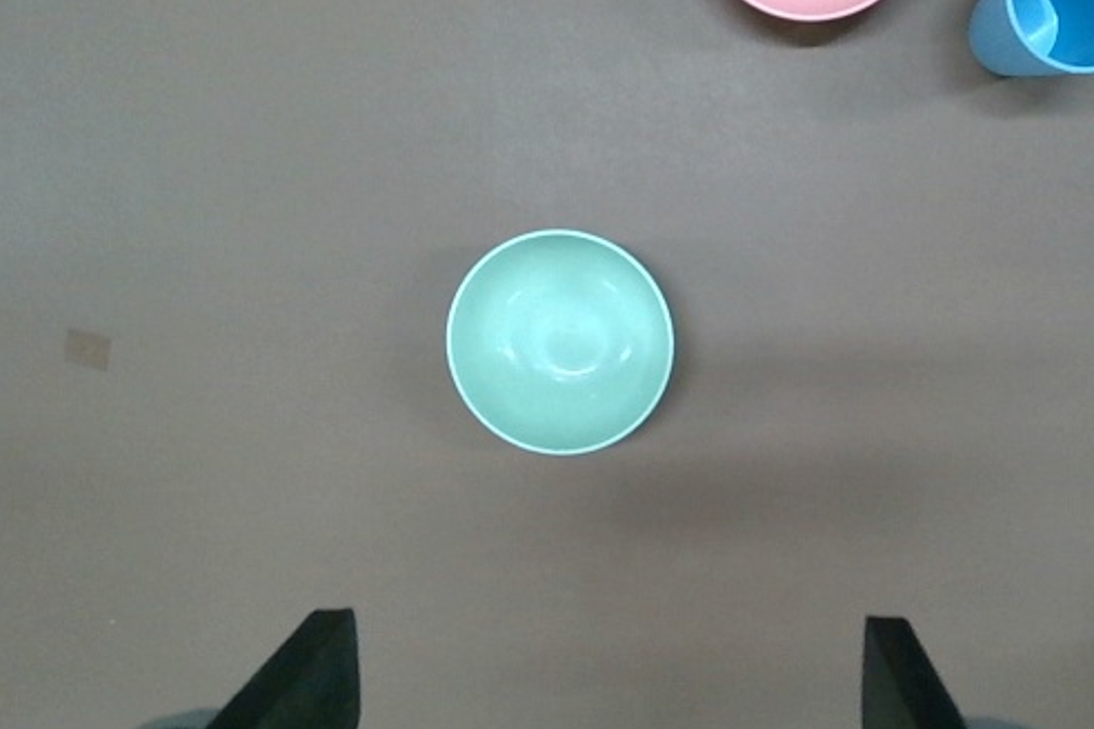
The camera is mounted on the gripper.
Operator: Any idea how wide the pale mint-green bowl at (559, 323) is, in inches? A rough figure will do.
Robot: roughly 5 in
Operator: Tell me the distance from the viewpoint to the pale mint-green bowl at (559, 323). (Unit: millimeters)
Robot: roughly 552 mm
